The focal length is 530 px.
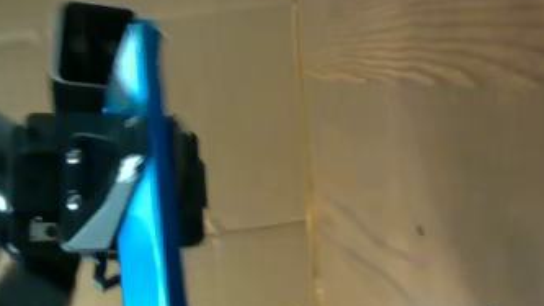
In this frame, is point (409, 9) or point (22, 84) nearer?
point (409, 9)

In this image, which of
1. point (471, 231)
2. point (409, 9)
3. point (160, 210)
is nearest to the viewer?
point (160, 210)

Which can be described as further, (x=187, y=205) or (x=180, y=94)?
(x=180, y=94)

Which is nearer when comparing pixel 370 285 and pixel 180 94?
pixel 370 285

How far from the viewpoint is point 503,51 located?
396mm

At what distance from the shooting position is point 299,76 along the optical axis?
934 mm

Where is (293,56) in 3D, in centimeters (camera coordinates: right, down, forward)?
(3.2, -16.2, 92.7)

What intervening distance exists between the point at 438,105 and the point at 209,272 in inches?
23.62

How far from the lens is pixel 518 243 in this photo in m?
0.404

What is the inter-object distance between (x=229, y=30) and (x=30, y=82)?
343mm

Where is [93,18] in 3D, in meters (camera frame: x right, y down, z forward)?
(-0.091, -0.068, 0.264)

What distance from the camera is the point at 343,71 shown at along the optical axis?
2.368 feet

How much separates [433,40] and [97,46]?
32.0cm

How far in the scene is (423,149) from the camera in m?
0.529

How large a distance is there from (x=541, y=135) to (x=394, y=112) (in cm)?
22.2

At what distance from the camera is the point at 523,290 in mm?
407

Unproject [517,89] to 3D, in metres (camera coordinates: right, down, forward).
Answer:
(0.163, -0.042, 0.387)

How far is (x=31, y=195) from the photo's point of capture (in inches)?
9.61

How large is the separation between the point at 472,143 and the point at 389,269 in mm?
249

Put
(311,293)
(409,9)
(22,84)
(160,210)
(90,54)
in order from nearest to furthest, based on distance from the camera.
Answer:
1. (160,210)
2. (90,54)
3. (409,9)
4. (22,84)
5. (311,293)

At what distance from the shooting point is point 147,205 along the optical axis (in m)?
0.195

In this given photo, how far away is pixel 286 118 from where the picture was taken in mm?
943

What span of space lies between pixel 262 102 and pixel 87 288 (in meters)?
0.464
